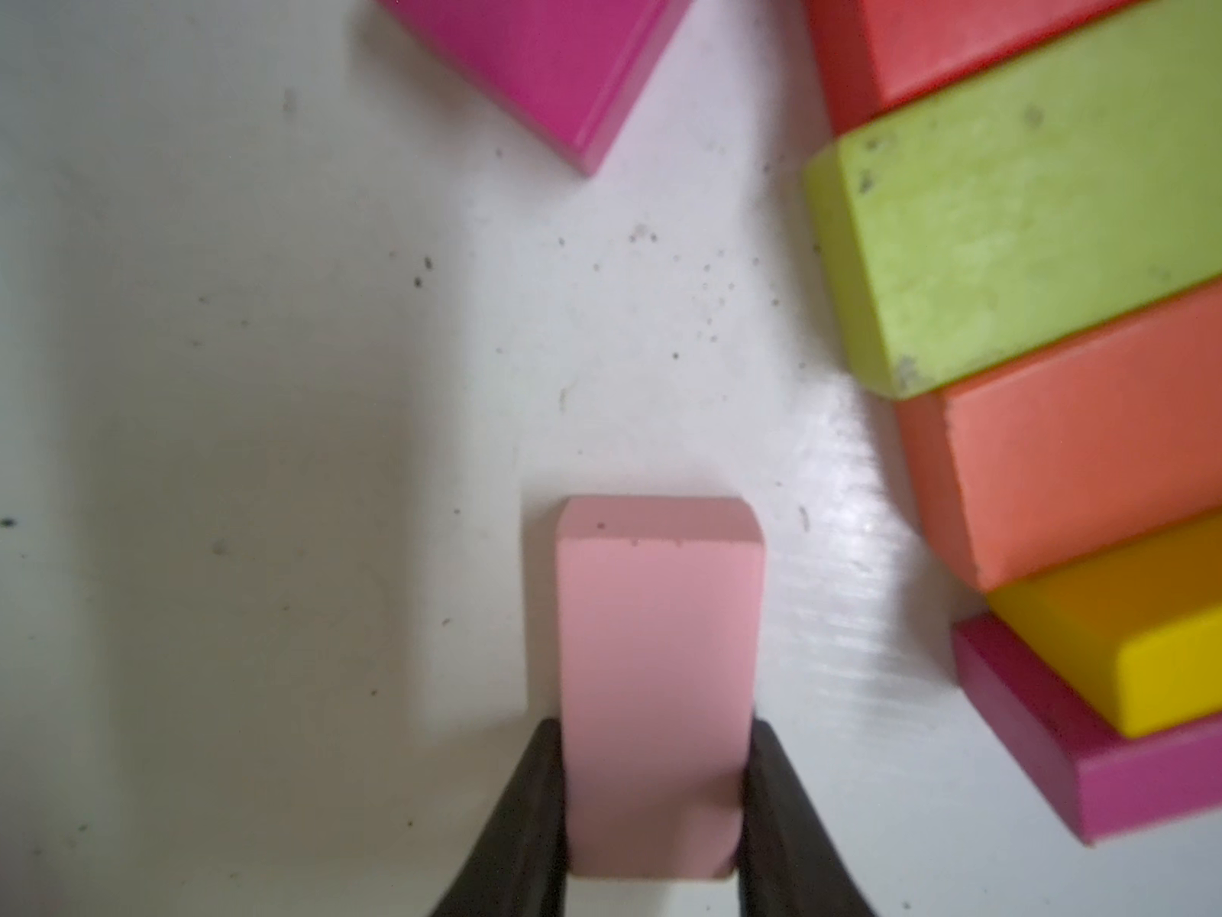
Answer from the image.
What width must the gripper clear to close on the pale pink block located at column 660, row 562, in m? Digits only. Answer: 0.028
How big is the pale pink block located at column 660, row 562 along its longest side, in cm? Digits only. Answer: 6.1
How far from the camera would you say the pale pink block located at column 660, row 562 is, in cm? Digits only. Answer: 7.0
